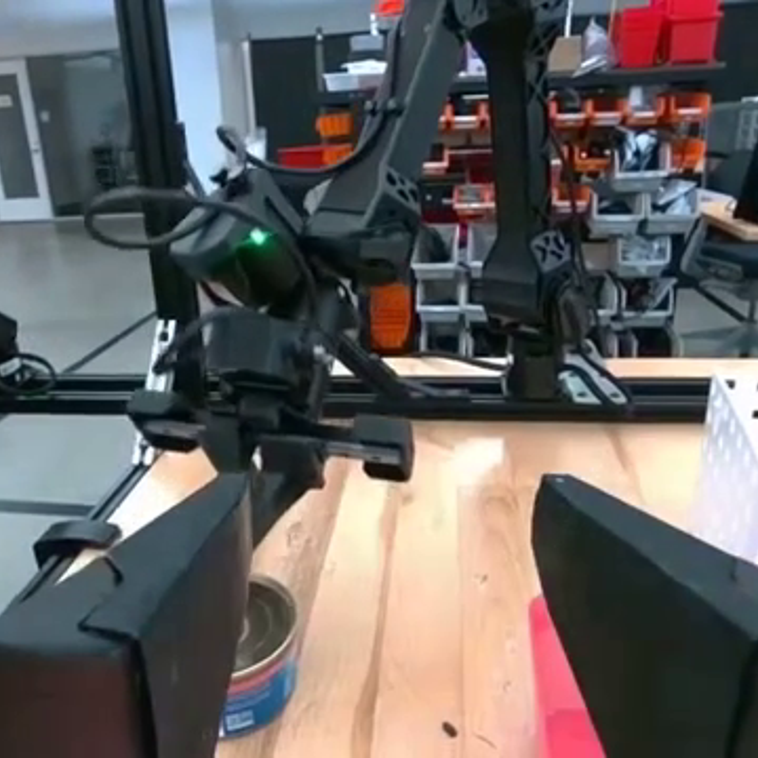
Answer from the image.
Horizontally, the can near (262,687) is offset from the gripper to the left.
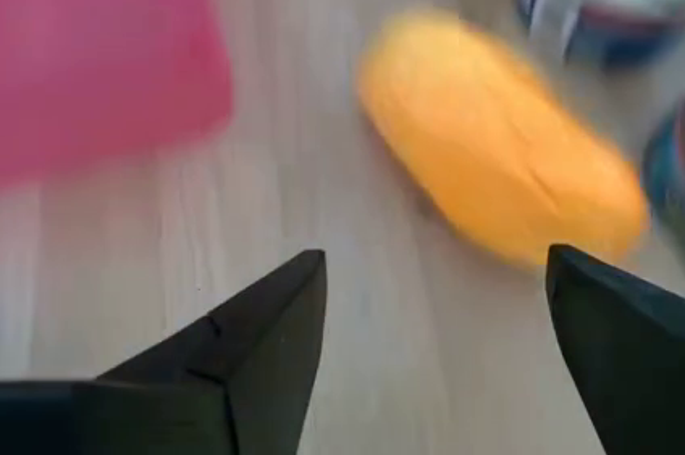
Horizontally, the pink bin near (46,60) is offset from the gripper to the left.
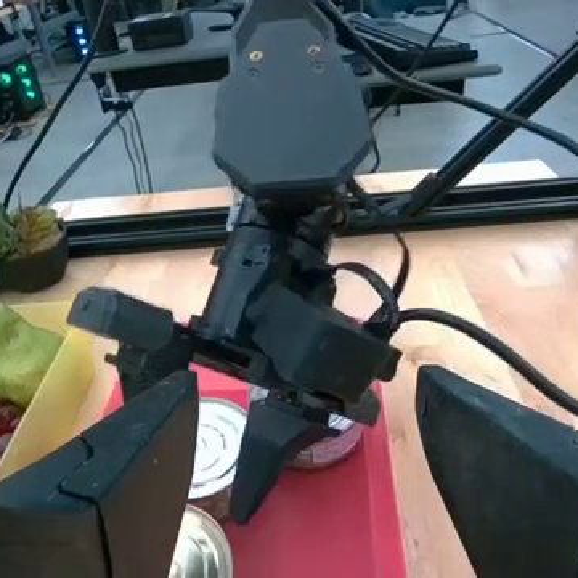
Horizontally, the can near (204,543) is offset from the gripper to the left.
